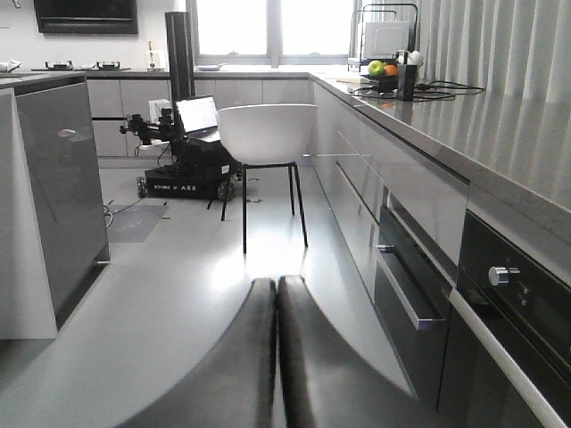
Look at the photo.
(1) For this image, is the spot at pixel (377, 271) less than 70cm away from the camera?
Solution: no
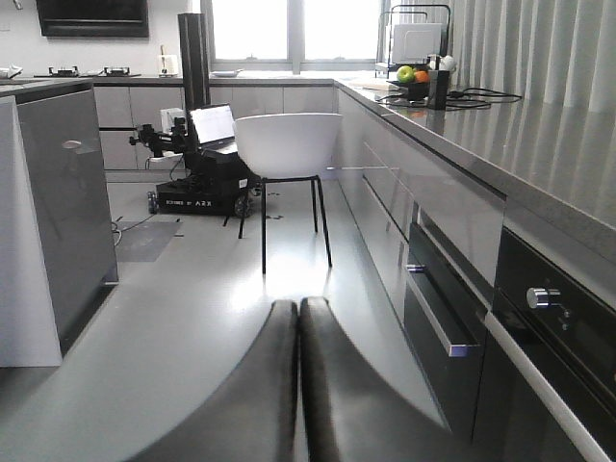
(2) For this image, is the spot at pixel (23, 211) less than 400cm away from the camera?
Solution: yes
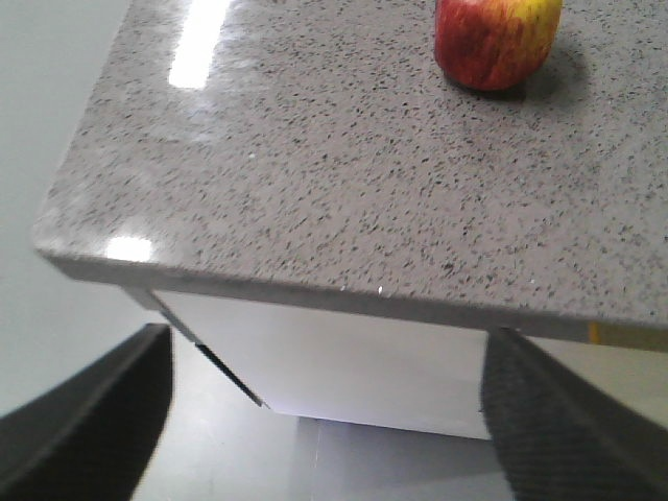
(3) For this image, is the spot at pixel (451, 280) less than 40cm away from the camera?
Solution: yes
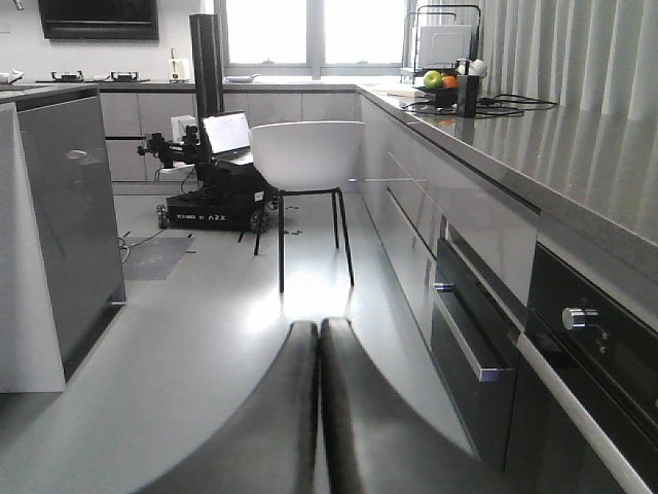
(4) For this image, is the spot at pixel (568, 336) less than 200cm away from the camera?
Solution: yes
